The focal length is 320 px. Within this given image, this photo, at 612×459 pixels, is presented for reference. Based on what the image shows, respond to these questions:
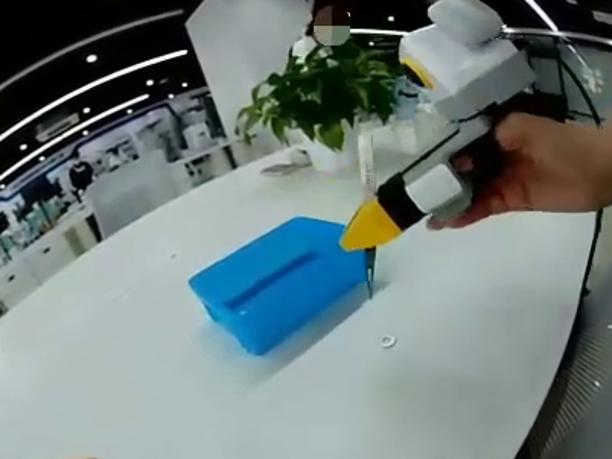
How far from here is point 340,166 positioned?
0.80 m

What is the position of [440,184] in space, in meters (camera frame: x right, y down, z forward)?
(0.078, -0.030, 0.178)

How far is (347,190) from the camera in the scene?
63.8cm

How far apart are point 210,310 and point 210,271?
5.4cm

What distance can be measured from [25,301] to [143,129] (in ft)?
14.25

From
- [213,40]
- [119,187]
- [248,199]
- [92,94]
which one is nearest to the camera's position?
[248,199]

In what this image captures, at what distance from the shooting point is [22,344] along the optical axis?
1.487ft

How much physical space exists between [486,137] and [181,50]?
4864 mm

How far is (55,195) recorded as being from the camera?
3830 mm

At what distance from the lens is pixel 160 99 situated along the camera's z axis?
4.34 m

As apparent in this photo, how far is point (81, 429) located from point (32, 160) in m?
5.32

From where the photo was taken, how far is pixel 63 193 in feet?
12.78

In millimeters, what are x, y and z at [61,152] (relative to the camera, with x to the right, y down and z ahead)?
(-3589, -1446, 3812)

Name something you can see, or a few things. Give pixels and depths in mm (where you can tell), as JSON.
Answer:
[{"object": "tweezers", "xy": [369, 268]}, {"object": "loose washer", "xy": [390, 341], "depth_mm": 257}, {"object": "container", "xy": [277, 283]}, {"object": "potted plant", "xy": [321, 91], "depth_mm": 647}]

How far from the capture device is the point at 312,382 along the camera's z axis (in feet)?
0.78

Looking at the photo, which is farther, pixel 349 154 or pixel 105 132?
pixel 105 132

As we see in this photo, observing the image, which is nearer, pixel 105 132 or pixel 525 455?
pixel 525 455

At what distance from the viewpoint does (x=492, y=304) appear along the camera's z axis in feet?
0.86
